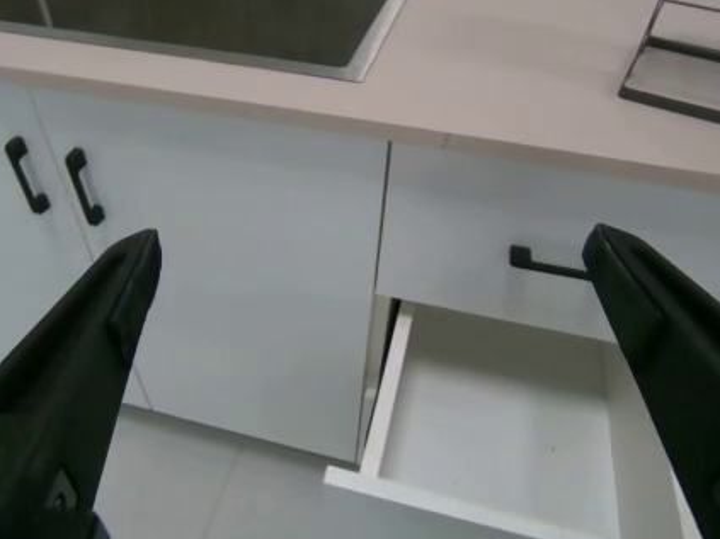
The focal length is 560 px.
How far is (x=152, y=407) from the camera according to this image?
98.6 centimetres

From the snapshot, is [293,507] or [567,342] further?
[293,507]

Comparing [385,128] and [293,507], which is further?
[293,507]

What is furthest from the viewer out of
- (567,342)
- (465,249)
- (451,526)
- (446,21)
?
(567,342)

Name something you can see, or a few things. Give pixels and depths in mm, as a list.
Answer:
- floor (186, 495): 990 mm
- white cabinets (220, 257): 687 mm
- open drawer (509, 427): 752 mm

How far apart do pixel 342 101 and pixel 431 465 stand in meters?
0.460

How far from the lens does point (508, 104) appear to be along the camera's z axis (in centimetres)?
54.3

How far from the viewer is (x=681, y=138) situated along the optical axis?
51.5cm

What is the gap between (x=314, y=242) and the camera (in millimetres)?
636

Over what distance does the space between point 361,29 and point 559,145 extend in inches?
12.05

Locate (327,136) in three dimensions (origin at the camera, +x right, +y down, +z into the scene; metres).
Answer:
(-0.032, -0.127, 0.538)

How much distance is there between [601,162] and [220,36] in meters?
0.708

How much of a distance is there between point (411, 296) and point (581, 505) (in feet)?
1.101

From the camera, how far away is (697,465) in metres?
0.093

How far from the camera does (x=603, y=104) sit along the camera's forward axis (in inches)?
21.82

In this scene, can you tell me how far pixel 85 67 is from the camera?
0.553 m

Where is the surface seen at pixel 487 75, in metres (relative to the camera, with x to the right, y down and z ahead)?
(0.132, -0.201, 0.590)

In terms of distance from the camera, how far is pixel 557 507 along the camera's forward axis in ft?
2.238
